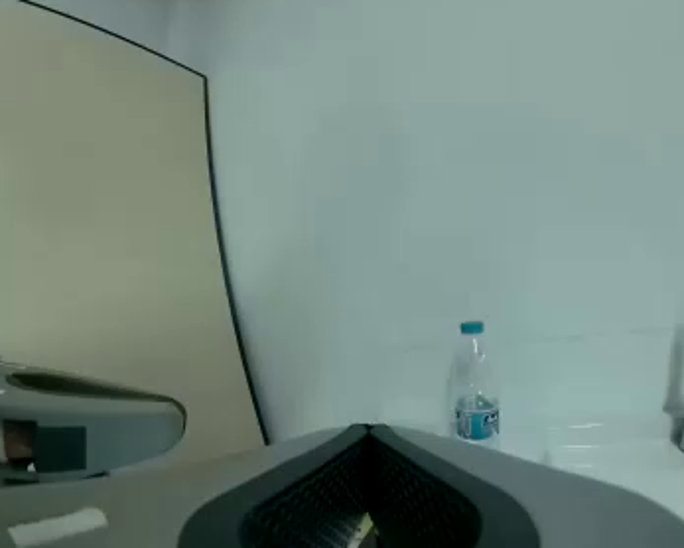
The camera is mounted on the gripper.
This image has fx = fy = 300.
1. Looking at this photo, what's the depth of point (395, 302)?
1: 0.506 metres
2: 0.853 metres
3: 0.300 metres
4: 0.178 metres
1: 0.506 metres
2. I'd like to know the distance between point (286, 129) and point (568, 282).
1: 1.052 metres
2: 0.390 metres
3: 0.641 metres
3: 0.641 metres
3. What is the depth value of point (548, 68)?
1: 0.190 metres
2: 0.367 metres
2: 0.367 metres
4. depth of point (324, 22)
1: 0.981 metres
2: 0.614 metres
2: 0.614 metres
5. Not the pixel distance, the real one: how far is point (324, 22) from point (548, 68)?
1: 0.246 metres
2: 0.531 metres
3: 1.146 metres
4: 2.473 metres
2: 0.531 metres
